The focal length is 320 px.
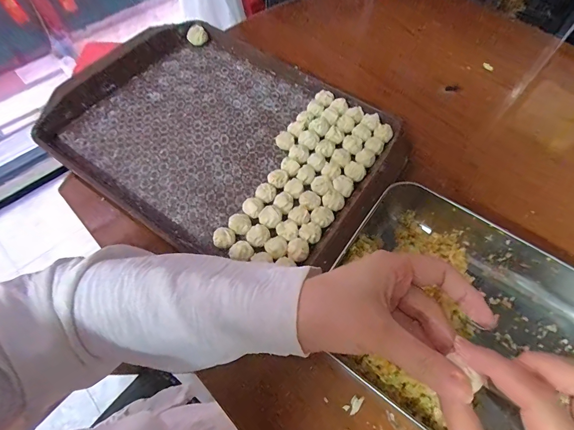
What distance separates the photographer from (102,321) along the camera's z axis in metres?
0.25

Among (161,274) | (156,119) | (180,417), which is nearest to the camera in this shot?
(161,274)

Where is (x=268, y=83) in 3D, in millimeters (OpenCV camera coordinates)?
(-26, -192, 460)

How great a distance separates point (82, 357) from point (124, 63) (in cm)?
39.1

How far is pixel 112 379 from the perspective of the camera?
3.293 feet

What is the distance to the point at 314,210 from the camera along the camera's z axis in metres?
0.35

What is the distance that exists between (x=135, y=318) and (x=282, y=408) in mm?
149

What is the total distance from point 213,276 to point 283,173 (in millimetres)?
163

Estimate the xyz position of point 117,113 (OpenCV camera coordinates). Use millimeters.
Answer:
(-228, -136, 426)

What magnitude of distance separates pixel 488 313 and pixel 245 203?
0.24 metres

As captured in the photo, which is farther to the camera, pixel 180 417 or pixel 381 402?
pixel 180 417

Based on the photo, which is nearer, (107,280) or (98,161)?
(107,280)

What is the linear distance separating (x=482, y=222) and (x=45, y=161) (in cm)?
152.6

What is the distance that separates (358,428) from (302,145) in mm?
298

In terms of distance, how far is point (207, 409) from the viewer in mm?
499

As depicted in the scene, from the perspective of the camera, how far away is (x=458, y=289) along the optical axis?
218 mm

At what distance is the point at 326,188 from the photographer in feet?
1.18

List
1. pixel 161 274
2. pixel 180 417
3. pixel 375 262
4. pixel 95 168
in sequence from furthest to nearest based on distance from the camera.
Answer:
pixel 180 417
pixel 95 168
pixel 161 274
pixel 375 262

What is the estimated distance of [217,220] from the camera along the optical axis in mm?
354

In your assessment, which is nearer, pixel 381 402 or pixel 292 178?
pixel 381 402

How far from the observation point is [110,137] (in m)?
0.40

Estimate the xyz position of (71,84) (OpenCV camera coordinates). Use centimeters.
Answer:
(-28.3, -17.1, 41.6)

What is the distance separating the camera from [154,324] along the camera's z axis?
0.788 feet
